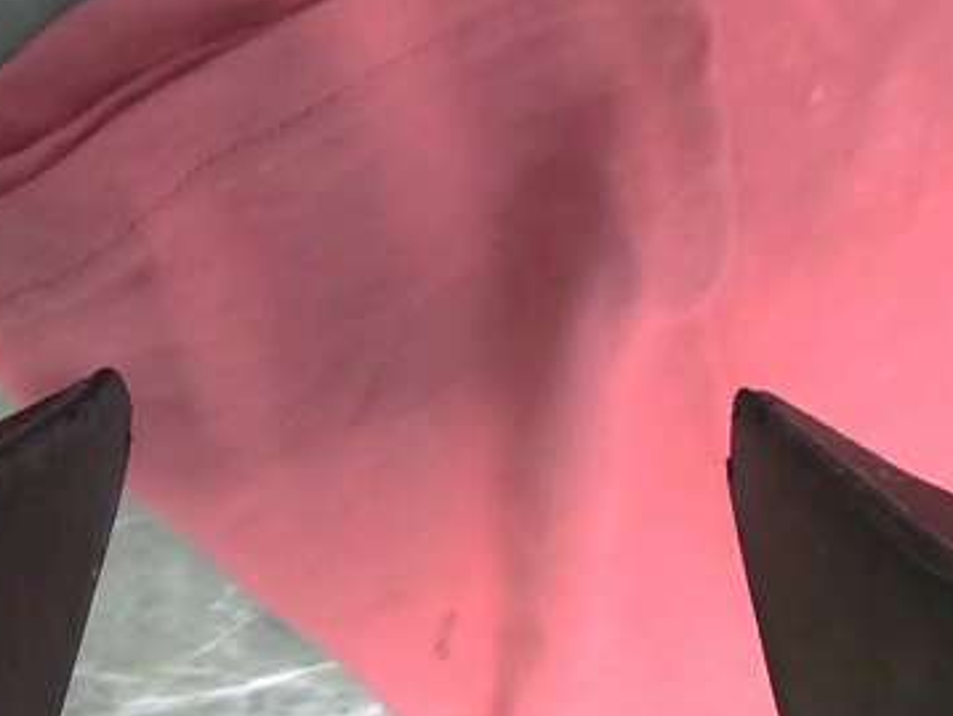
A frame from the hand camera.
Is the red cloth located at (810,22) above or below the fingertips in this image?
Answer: above
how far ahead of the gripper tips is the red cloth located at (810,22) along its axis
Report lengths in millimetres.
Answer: about 66 millimeters
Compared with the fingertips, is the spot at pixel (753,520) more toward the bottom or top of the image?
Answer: bottom
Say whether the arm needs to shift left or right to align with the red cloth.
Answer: right
